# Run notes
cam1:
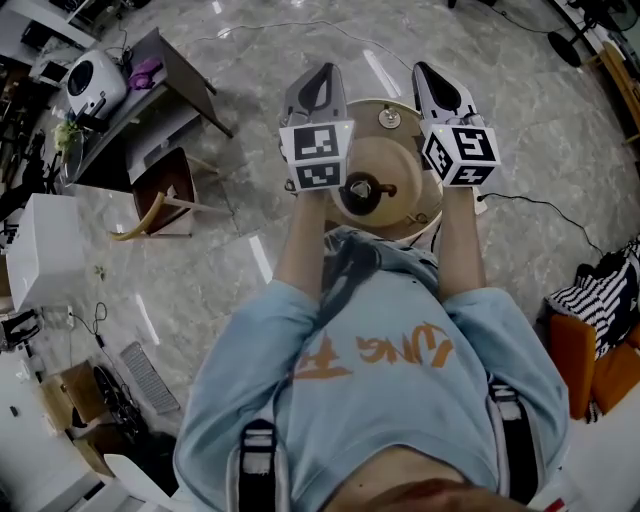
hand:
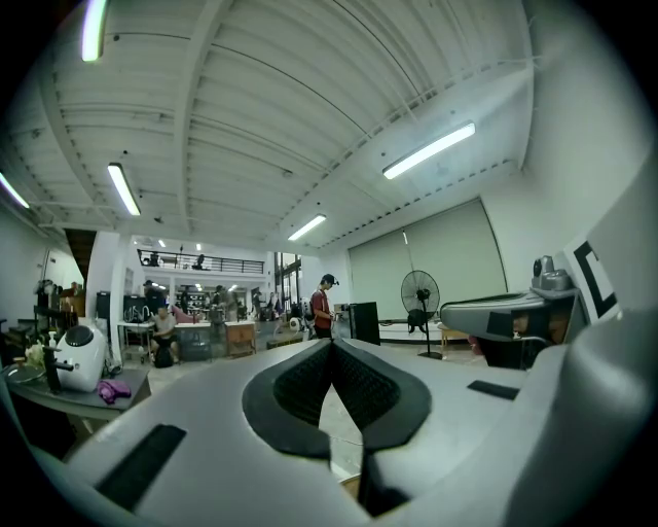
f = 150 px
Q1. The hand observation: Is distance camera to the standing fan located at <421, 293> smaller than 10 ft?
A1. yep

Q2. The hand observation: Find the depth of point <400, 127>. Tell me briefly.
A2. Around 4.3 ft.

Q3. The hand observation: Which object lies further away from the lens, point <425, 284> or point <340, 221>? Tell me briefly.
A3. My answer is point <340, 221>.

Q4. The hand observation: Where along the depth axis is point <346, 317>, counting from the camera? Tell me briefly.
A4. Looks like 11.9 ft.

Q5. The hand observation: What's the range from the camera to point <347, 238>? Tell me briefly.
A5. Looks like 14.0 ft.

